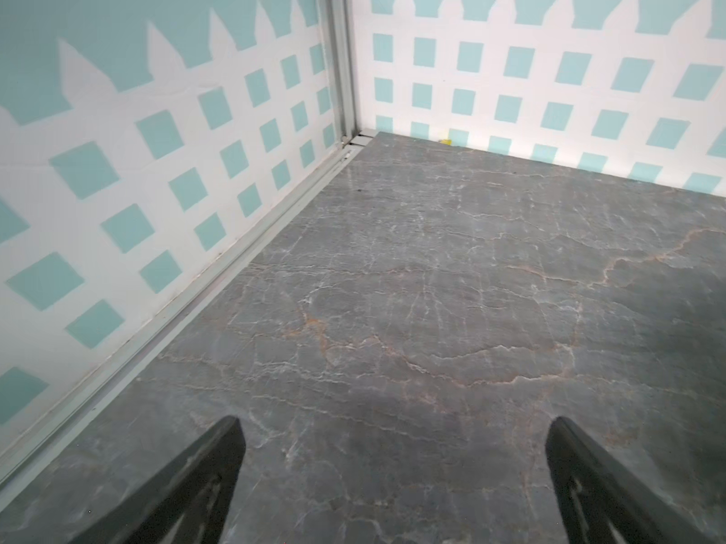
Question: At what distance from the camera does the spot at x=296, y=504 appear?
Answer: about 0.164 m

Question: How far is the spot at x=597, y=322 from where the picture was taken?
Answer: about 0.211 m

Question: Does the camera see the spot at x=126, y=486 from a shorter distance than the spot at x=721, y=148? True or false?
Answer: true

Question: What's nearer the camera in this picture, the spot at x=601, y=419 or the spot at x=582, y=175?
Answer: the spot at x=601, y=419

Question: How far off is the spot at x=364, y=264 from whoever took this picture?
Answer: about 0.271 m

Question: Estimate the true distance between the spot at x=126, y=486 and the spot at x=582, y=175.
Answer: about 0.466 m

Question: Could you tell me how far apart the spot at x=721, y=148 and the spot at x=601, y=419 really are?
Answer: about 0.358 m

